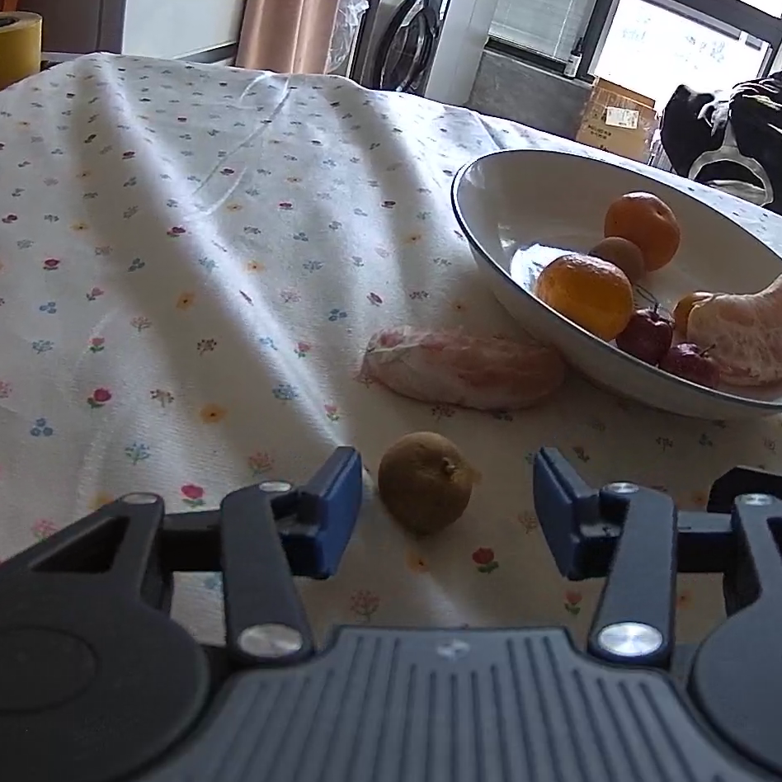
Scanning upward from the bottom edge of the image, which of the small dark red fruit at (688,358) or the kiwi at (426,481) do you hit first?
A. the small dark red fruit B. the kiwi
B.
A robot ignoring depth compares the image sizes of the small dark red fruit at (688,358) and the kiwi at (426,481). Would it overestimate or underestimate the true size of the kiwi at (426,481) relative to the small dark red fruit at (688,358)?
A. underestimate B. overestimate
B.
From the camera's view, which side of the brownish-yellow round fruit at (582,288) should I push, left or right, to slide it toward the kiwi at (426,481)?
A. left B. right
B.
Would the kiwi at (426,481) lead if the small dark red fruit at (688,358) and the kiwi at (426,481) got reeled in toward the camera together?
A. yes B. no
A.
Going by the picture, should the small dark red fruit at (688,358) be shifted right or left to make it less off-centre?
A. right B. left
B.
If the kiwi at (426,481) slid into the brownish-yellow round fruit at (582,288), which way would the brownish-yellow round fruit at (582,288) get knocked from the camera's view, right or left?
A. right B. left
A.
